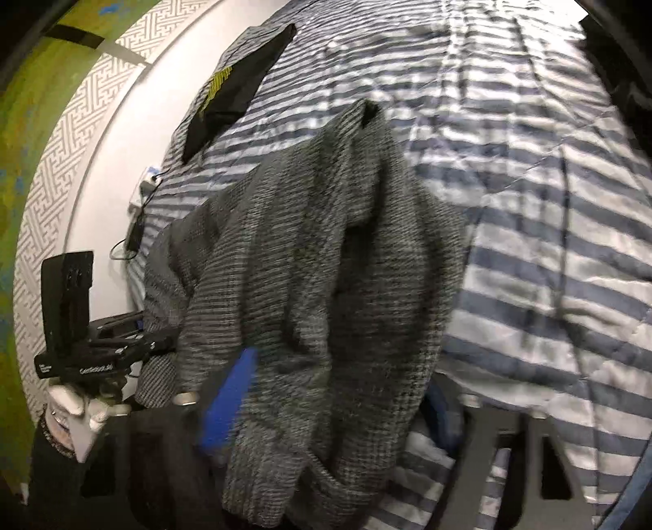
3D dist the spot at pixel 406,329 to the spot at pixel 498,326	47 mm
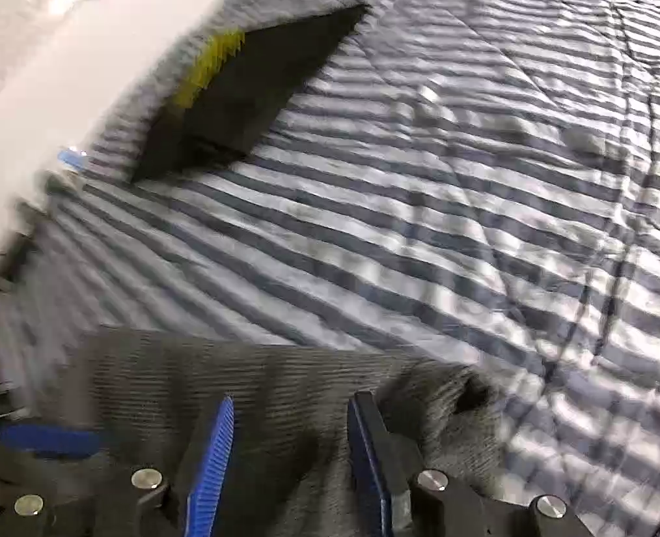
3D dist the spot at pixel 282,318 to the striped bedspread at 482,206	134 mm
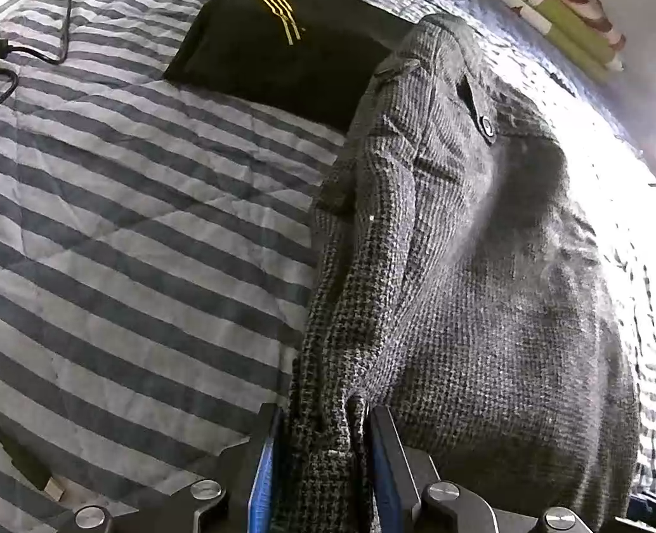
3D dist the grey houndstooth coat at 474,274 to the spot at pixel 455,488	145 mm
